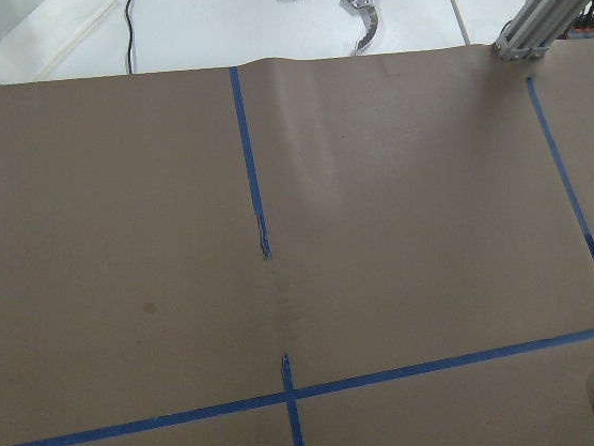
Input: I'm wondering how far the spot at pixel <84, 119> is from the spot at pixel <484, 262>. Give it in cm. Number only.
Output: 49.8
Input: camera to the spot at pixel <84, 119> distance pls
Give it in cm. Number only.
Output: 58.2
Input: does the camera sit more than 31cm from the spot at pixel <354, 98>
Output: Yes
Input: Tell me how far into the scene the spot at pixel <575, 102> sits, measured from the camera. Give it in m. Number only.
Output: 0.679
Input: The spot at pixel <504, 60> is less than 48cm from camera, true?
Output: No
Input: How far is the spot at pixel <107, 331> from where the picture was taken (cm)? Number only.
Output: 50.8
